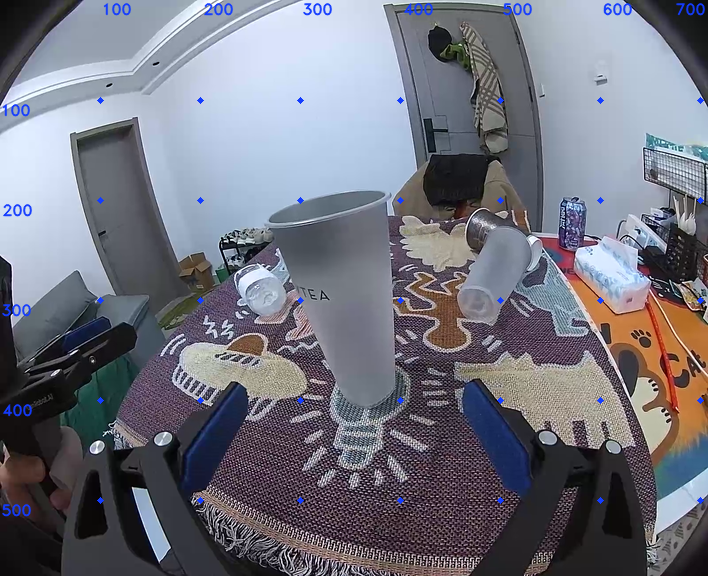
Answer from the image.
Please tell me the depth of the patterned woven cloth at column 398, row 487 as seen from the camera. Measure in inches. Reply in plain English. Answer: The depth is 6.9 inches.
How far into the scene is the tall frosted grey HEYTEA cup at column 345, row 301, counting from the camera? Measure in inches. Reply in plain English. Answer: About 7.0 inches.
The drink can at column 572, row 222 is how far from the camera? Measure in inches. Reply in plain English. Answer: Looks like 16.3 inches.
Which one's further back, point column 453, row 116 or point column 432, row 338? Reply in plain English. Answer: Point column 453, row 116 is deeper.
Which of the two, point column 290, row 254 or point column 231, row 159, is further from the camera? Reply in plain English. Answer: Point column 231, row 159 is further away.
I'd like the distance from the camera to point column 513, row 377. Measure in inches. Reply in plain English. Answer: I'd say 9.3 inches.
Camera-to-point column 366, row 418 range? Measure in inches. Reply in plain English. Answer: Close to 9.4 inches.
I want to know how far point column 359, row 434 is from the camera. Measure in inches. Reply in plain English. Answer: Point column 359, row 434 sits about 8.9 inches away.
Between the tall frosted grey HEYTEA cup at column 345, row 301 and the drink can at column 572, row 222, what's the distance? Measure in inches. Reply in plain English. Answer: approx 21.5 inches
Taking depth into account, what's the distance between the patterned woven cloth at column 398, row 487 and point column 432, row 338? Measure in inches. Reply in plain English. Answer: My estimate is 7.3 inches.
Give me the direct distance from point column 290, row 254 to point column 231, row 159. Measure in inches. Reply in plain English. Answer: That's roughly 89.3 inches.
